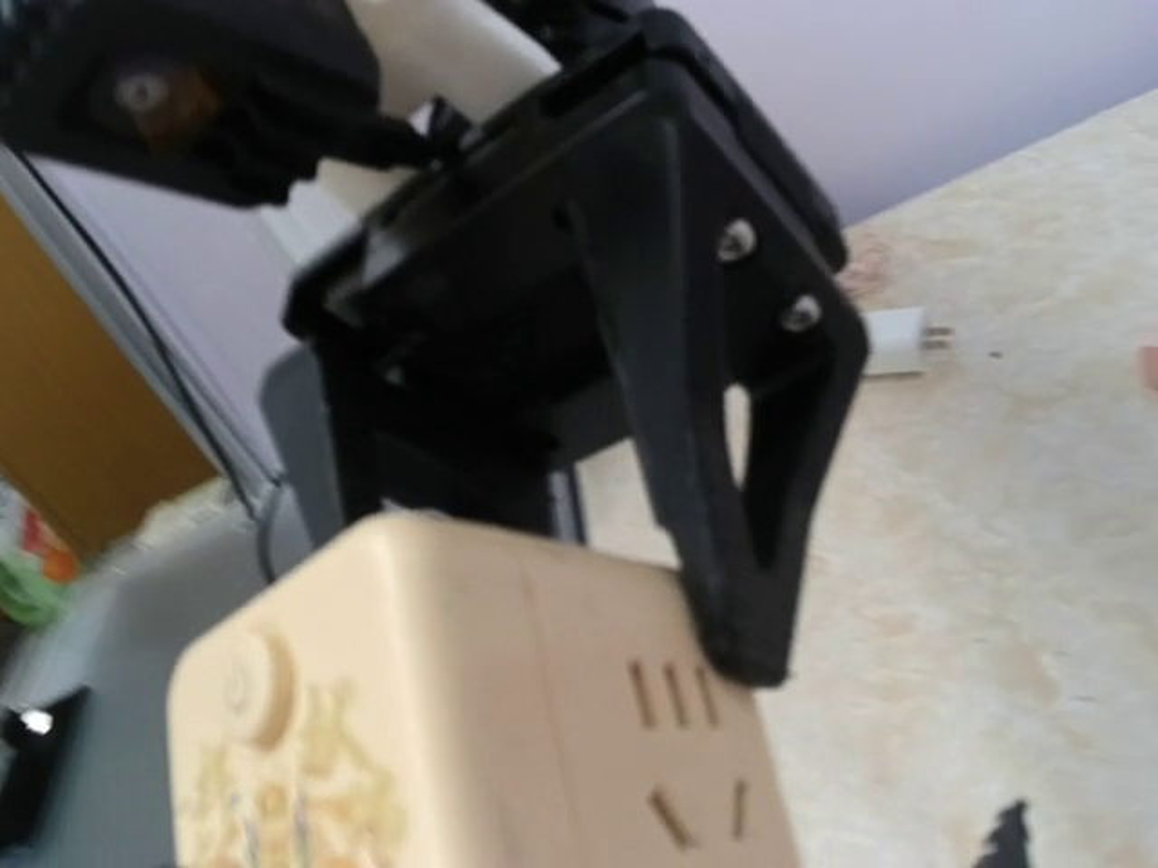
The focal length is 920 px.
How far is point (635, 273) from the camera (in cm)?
12.3
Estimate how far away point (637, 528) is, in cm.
55.3
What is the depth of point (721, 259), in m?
0.134
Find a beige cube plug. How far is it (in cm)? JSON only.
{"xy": [453, 695], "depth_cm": 8.1}
